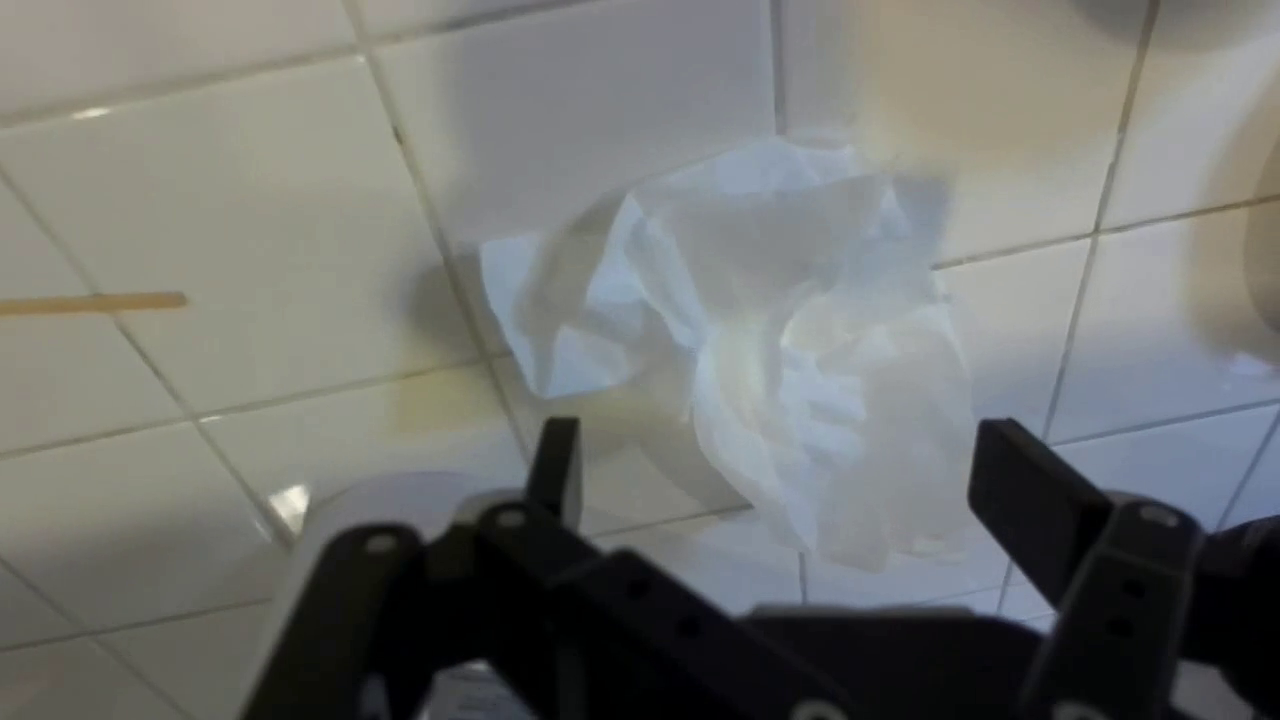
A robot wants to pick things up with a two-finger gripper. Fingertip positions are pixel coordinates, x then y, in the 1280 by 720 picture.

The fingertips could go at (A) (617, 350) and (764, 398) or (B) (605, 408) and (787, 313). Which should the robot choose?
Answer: B

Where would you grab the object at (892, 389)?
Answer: [[653, 431], [740, 312]]

